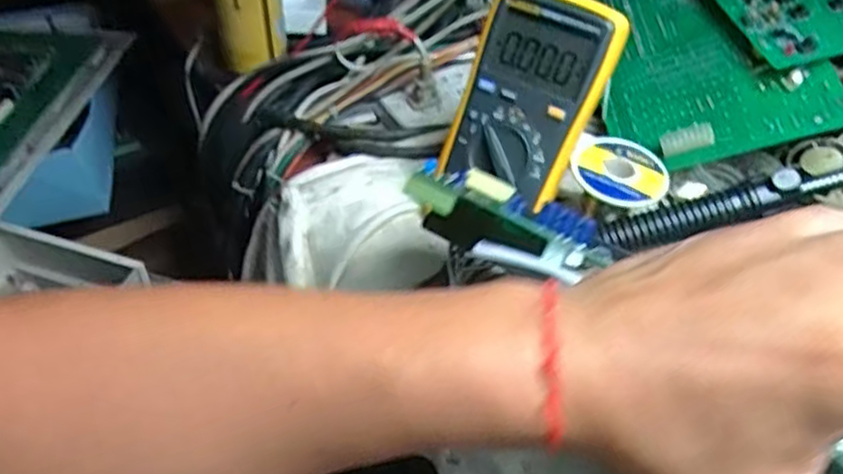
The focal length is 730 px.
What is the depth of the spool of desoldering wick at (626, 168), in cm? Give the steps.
Edges: (571, 158), (669, 187)
Actual span: about 6.9 cm
Span in the image = sqrt((669 - 571)^2 + (187 - 158)^2) = 102 px
Depth = focal length * actual span / span in the image = 730 * 6.9 / 102 = 49.4 cm
